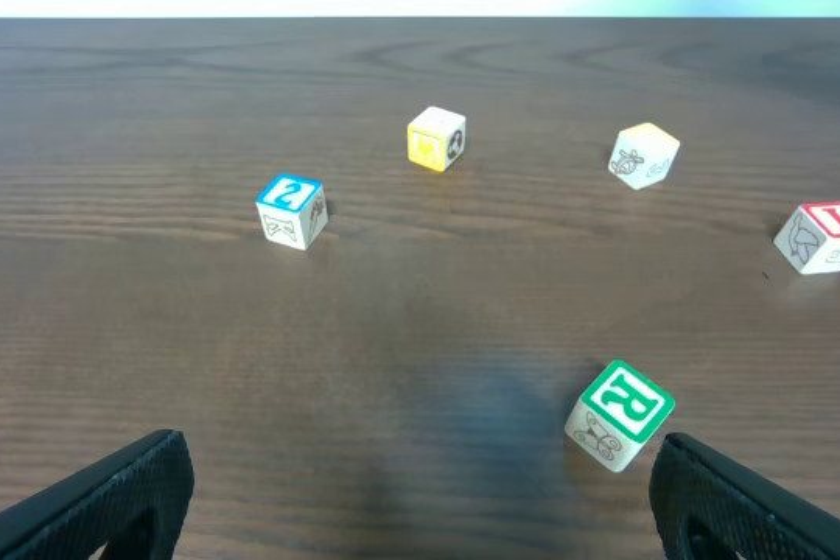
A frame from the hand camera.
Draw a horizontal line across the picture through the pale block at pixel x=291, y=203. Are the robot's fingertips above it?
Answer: No.
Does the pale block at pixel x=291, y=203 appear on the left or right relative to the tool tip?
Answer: Left, I think.
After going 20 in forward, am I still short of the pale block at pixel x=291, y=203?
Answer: No.
